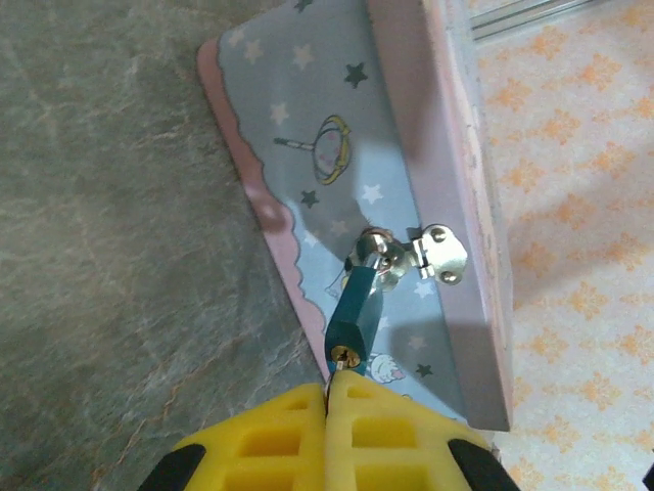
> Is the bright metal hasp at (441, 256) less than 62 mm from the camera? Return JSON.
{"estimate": false}
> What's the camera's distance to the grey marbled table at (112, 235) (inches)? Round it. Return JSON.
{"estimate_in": 4}
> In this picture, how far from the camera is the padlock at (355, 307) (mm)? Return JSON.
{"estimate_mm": 102}
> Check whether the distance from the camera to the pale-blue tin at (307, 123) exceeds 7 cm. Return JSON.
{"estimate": true}
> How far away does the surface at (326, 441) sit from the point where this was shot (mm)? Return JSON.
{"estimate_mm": 63}
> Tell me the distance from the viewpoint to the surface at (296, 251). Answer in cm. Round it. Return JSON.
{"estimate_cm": 15}
